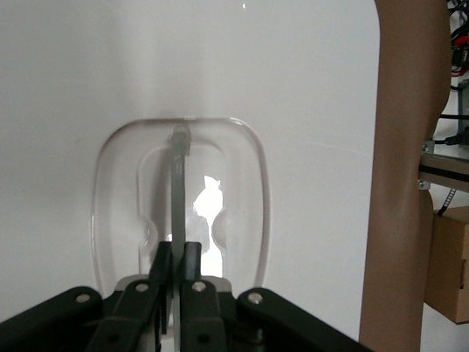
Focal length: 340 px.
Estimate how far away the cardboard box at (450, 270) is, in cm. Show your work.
Actual span ≈ 18.6 cm
Endpoints: (450, 209), (450, 320)
Span in the image = 320 − 209 = 111 px
Distance from the camera = focal length × actual span / span in the image = 340 × 18.6 / 111 = 57.0 cm
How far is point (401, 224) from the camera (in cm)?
53.7
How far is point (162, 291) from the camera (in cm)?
12.7
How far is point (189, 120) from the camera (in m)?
0.188
